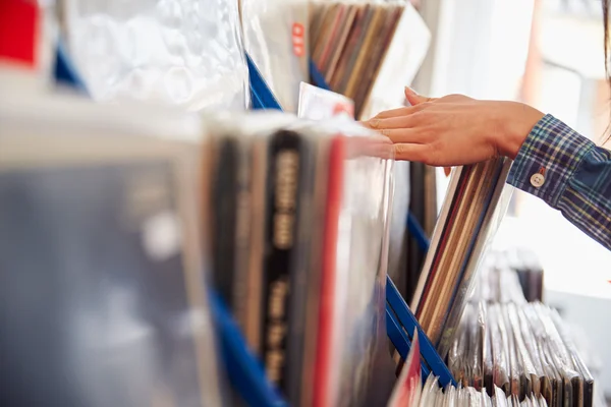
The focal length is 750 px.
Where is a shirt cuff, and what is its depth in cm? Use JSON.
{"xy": [548, 160], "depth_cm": 83.1}
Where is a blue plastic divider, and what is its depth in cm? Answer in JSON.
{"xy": [409, 330], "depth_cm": 76.1}
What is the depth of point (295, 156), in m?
0.471
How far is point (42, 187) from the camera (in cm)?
42.0
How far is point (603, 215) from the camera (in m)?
0.815
